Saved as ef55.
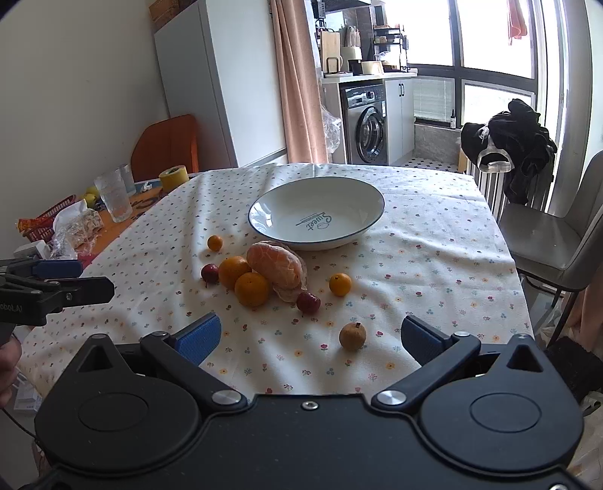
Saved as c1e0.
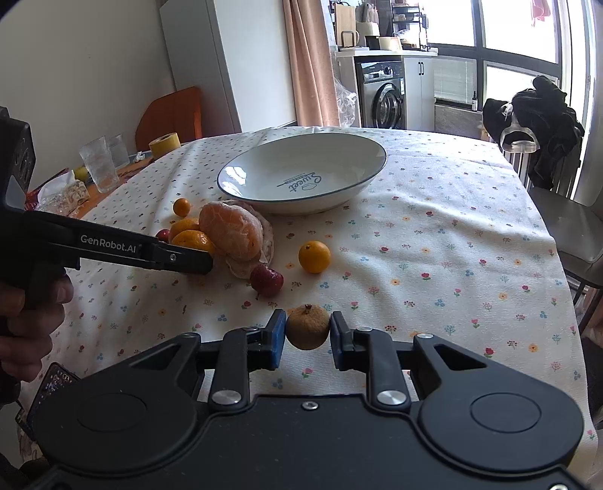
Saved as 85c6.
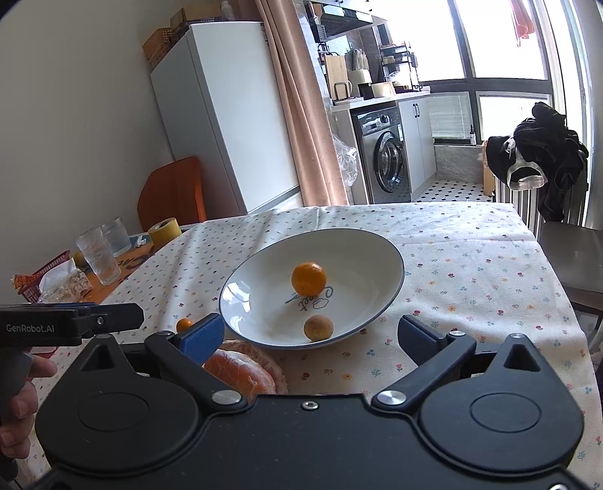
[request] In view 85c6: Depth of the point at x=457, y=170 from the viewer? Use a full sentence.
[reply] The photo places the point at x=457, y=170 at a depth of 242.6 cm.
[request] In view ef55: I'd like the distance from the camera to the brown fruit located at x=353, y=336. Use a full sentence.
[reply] From the lens, the brown fruit located at x=353, y=336 is about 24.7 cm away.
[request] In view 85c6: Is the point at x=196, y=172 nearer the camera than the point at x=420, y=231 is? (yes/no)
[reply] No.
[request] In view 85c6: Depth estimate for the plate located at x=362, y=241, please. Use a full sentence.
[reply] The photo places the plate located at x=362, y=241 at a depth of 35.4 cm.
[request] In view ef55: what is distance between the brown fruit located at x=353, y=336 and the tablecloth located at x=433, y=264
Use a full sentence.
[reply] A straight line from the brown fruit located at x=353, y=336 to the tablecloth located at x=433, y=264 would be 16.1 cm long.
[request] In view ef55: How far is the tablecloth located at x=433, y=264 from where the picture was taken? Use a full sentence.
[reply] The tablecloth located at x=433, y=264 has a depth from the camera of 33.5 cm.
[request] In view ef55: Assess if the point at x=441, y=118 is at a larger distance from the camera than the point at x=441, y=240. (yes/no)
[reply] Yes.
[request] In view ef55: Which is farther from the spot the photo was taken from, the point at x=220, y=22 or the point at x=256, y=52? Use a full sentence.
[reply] When the point at x=220, y=22 and the point at x=256, y=52 are compared by camera distance, the farther is the point at x=256, y=52.
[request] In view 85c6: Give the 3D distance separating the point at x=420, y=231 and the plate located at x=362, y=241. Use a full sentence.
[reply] The actual distance between the point at x=420, y=231 and the plate located at x=362, y=241 is close to 10.9 cm.
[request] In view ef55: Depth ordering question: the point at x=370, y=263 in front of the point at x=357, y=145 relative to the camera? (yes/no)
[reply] Yes.
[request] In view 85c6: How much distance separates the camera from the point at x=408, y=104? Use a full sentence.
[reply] The camera is separated from the point at x=408, y=104 by 200.0 cm.
